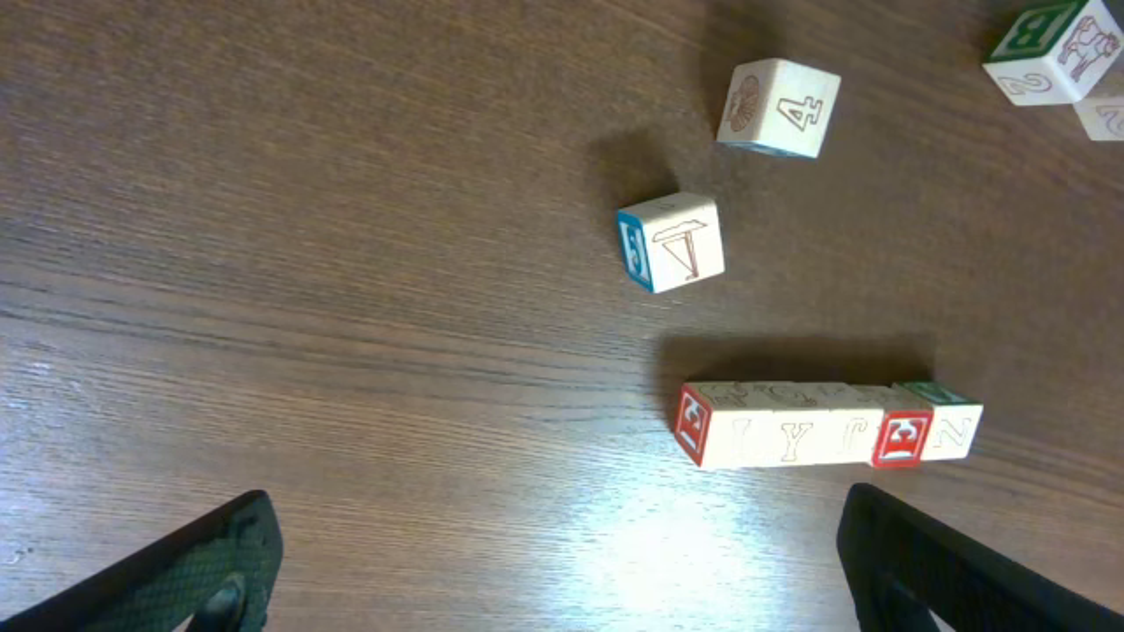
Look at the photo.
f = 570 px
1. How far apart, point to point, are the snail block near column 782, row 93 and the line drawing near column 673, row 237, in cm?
Roughly 6.5 cm in a straight line.
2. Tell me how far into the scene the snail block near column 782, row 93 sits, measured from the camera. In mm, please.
208 mm.
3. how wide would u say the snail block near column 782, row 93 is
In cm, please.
Roughly 3.8 cm.
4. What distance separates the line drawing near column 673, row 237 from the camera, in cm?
About 21.5 cm.
